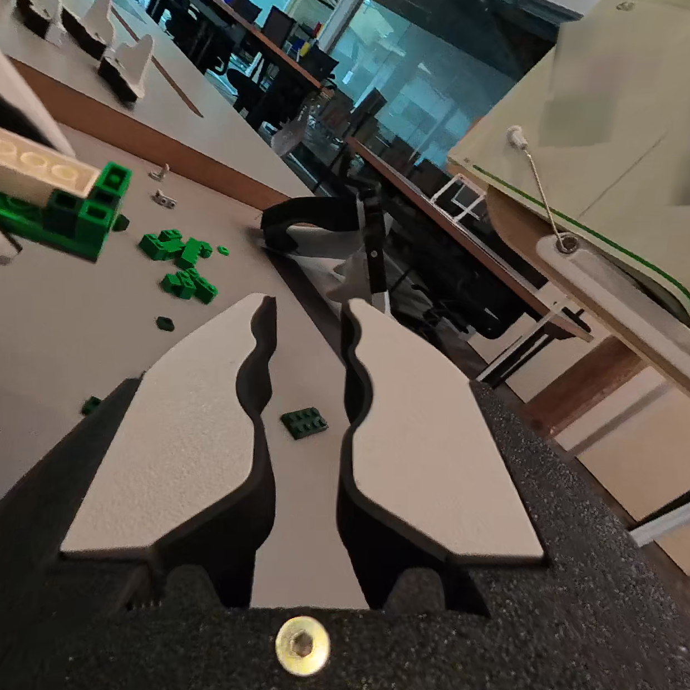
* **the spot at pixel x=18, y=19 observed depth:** 376 mm
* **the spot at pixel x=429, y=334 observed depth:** 2656 mm
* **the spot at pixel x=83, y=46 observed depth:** 436 mm
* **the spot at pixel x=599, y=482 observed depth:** 3407 mm
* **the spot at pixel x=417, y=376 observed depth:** 97 mm
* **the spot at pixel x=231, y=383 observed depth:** 90 mm
